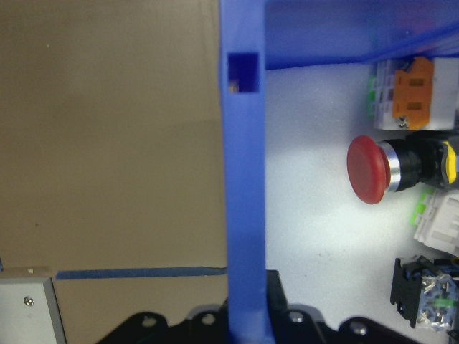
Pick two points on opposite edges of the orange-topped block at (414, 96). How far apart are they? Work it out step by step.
True size ≈ 4.8 cm
Endpoints: (414, 57), (414, 130)
Apparent size = 130 − 57 = 73 px
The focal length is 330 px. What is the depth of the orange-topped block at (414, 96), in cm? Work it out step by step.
Distance from the camera = focal length × true size / apparent size = 330 × 4.8 / 73 = 21.7 cm
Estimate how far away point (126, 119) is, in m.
0.305
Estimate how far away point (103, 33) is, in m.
0.292
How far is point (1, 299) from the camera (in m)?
0.354
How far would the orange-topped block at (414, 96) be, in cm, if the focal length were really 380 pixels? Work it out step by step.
Distance from the camera = focal length × true size / apparent size = 380 × 4.8 / 73 = 25.0 cm
